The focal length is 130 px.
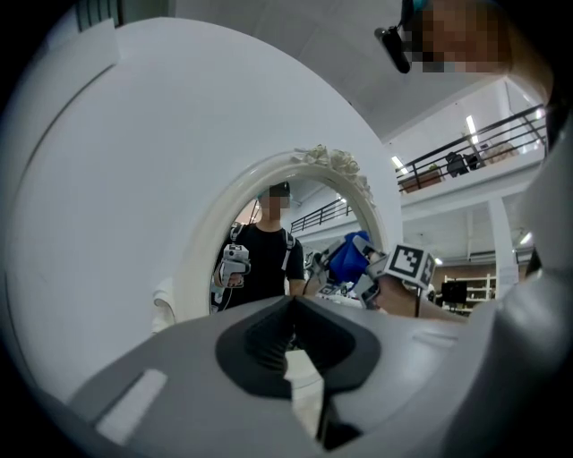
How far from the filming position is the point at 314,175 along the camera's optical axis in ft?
1.106

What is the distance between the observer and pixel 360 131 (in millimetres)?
561

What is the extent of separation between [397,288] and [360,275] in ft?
0.321

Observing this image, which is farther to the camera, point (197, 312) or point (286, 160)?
point (286, 160)

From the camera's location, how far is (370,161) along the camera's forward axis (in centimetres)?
52.0

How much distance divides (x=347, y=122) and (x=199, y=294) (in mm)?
812

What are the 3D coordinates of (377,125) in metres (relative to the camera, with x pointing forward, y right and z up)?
(2.872, 2.416, 2.886)

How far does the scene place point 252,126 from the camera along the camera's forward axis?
274 millimetres

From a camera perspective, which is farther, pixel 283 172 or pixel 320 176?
pixel 320 176

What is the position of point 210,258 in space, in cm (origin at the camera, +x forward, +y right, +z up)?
(19.7, -13.0, -5.0)

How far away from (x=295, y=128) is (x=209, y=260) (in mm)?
386

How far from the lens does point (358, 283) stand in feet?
0.902

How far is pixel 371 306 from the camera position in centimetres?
24.0

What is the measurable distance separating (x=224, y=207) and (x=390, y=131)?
453.3cm

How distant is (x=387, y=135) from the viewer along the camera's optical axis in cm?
282.9

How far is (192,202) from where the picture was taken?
201mm

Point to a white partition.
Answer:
(135,162)

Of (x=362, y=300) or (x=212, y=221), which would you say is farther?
(x=362, y=300)
